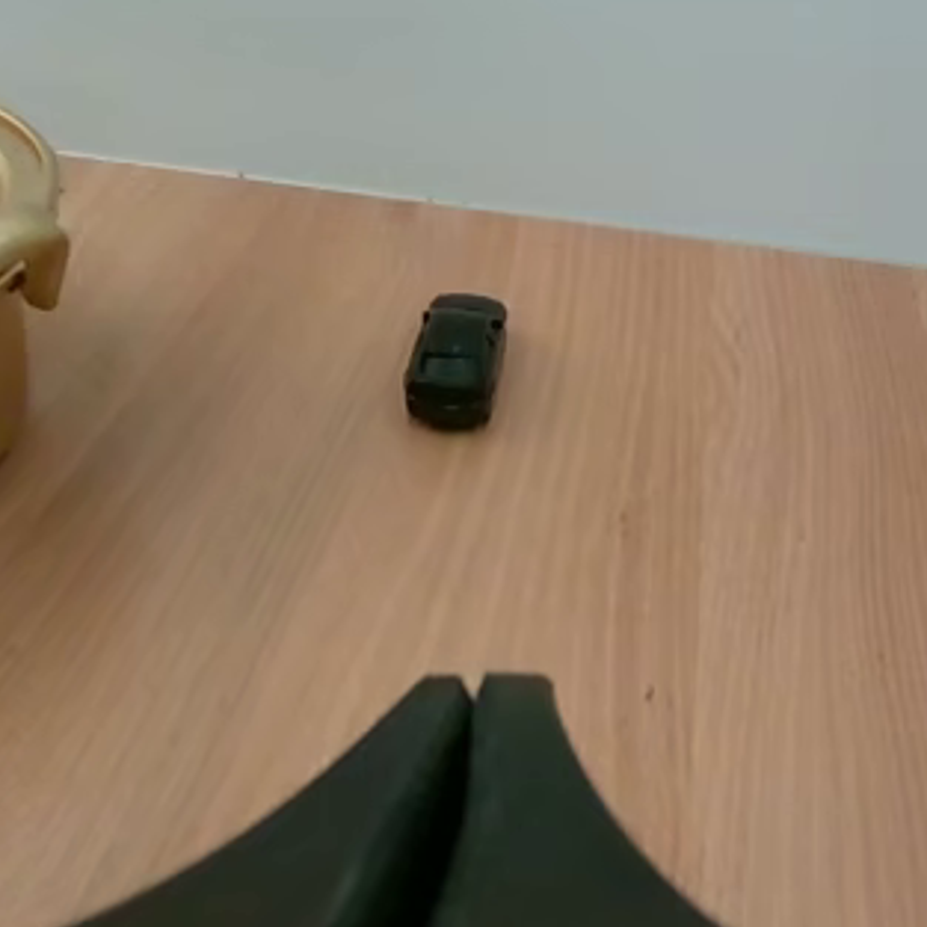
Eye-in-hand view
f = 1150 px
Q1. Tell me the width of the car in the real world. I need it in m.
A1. Approximately 0.027 m.

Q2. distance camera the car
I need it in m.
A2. About 0.358 m from the camera.

